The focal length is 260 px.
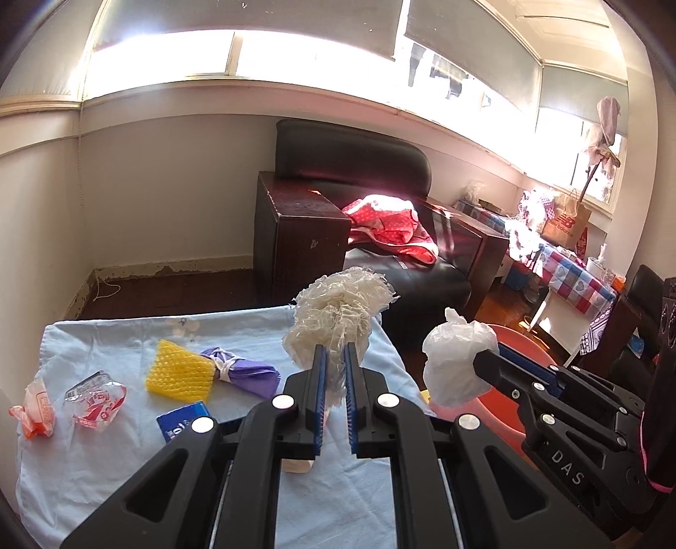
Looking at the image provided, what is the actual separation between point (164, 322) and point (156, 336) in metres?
0.022

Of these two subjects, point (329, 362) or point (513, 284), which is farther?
point (513, 284)

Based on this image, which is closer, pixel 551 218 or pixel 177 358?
pixel 177 358

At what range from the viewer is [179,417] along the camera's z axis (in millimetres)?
183

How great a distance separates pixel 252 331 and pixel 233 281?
1.019 metres

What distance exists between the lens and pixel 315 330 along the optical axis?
0.430 ft

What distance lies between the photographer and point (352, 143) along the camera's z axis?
102.7 centimetres

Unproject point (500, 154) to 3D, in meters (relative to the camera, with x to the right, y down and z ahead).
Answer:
(1.244, -0.995, 1.497)

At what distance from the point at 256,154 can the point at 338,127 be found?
1.292 feet

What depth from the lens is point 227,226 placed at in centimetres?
120.4

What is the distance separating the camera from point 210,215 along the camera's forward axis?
3.709ft

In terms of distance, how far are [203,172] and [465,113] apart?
1654 millimetres

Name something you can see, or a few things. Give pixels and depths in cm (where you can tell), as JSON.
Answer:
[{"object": "clear red-printed wrapper", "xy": [97, 400]}, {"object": "purple tied bag", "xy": [245, 372], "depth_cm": 25.3}, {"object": "checked cloth", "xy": [579, 279]}, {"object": "white foam fruit net", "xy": [338, 316]}, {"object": "yellow foam net", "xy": [179, 372]}, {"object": "orange wrapper", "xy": [35, 409]}]

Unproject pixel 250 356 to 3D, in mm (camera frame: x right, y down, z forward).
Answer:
(-104, 86, 298)

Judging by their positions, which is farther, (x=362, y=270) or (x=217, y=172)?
(x=217, y=172)

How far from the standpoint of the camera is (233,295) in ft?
3.803

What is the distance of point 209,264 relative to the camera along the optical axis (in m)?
1.272

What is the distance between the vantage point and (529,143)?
5.266 ft
